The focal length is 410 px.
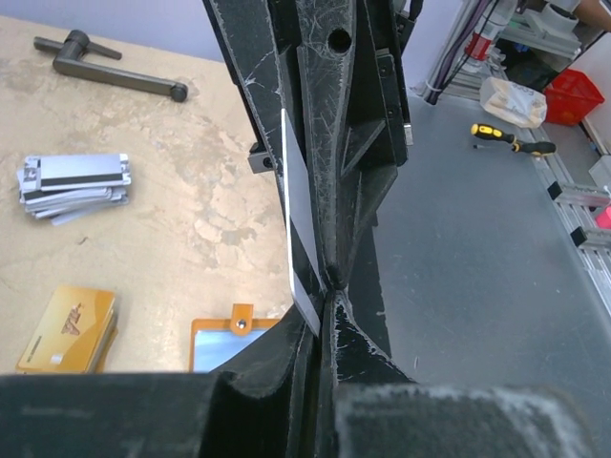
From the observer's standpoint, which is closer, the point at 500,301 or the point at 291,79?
the point at 291,79

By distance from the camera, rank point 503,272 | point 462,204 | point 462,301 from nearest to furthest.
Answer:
point 462,301 → point 503,272 → point 462,204

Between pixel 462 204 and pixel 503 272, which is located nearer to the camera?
pixel 503 272

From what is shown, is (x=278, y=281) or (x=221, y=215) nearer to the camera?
(x=278, y=281)

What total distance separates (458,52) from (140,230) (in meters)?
0.678

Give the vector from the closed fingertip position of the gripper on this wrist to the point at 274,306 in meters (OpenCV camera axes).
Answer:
(-0.044, 0.070, 0.363)

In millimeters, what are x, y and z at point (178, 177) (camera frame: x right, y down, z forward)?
(-179, -72, 602)

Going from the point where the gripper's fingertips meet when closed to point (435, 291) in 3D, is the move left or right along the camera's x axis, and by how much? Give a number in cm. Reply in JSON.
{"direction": "right", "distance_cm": 17.8}

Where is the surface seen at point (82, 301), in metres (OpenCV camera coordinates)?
(-0.224, 0.074, 0.436)

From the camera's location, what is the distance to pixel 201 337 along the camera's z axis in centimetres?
43.1

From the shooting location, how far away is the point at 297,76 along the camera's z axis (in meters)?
0.139

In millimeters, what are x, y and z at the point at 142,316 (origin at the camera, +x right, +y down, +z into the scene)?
(-178, 97, 471)

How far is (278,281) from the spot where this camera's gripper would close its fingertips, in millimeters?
389

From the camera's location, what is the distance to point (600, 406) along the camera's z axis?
0.507m

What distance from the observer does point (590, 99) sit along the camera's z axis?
2.527 metres

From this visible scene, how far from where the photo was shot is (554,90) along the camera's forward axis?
2.481 metres

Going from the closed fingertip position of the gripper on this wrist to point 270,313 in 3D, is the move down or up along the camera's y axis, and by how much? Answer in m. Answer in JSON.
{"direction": "down", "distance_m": 0.077}

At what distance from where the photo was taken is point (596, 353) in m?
0.559

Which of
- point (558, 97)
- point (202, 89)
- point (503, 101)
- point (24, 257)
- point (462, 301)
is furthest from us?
point (558, 97)

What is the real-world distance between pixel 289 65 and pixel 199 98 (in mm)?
624

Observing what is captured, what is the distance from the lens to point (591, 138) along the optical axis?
2.594m

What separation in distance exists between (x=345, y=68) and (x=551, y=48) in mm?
1423

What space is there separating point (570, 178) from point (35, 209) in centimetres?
92.2

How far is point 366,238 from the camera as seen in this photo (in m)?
0.597

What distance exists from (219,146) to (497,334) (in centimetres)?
49.9

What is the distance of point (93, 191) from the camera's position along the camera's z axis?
0.523 meters

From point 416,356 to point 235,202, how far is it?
32.3cm
